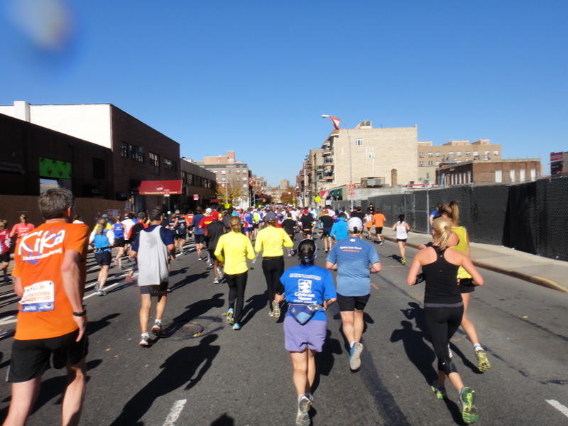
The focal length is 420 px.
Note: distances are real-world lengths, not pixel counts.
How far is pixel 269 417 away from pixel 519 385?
8.84 feet

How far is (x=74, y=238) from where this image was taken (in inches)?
121

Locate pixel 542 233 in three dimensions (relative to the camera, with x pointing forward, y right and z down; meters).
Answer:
(13.27, 8.18, 0.66)

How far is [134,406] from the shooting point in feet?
13.6

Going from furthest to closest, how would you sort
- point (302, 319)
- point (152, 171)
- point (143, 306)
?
point (152, 171), point (143, 306), point (302, 319)

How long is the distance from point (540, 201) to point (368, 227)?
28.7 feet

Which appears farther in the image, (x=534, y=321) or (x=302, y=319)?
(x=534, y=321)

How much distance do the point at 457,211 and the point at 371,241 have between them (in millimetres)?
17903

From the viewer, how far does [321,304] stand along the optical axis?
13.2 ft

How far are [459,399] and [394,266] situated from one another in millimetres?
9221

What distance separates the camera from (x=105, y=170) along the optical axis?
30.8 meters

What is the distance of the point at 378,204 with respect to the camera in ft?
117

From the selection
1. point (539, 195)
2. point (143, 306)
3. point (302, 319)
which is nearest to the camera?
point (302, 319)

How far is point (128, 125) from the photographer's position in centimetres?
3550

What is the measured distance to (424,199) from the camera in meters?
24.3

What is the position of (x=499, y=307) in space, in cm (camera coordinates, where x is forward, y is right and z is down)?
(778, 400, 176)

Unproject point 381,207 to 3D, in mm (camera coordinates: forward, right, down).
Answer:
(34750, 8103, -442)

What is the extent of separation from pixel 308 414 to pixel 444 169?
52596 millimetres

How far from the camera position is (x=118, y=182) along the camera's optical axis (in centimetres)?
3278

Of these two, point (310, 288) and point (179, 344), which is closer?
point (310, 288)

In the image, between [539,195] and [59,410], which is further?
[539,195]

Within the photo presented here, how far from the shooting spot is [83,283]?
3.17 metres

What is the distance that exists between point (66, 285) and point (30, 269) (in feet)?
0.96
